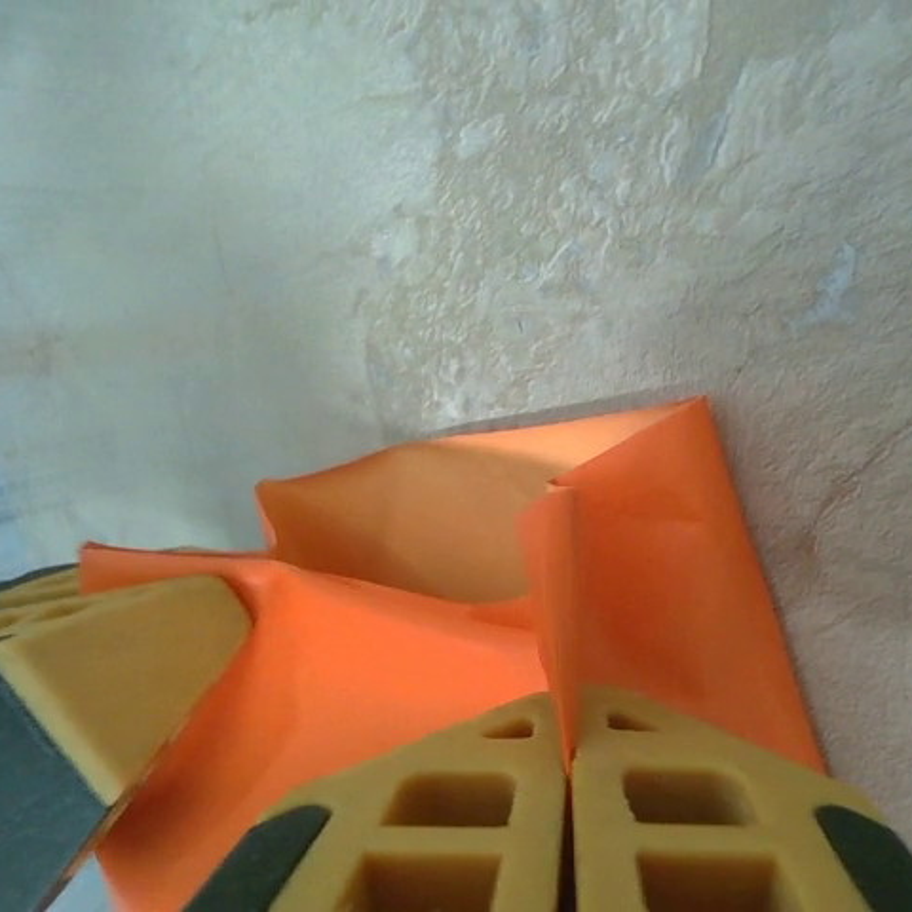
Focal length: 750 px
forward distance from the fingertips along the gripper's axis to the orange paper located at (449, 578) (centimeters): 5.8
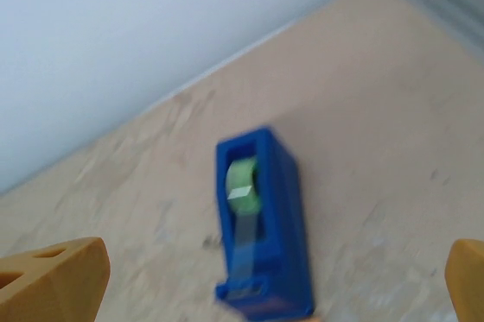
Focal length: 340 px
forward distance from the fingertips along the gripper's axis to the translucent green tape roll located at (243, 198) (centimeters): 14.7
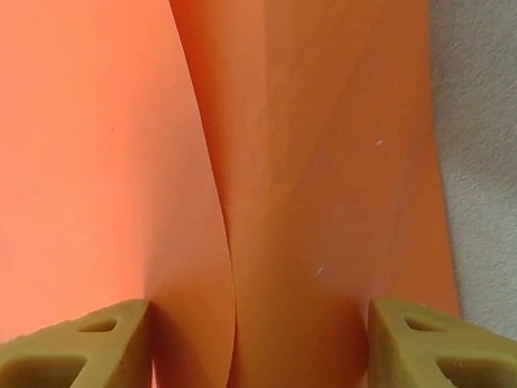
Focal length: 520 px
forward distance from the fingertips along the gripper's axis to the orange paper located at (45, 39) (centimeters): 3.3
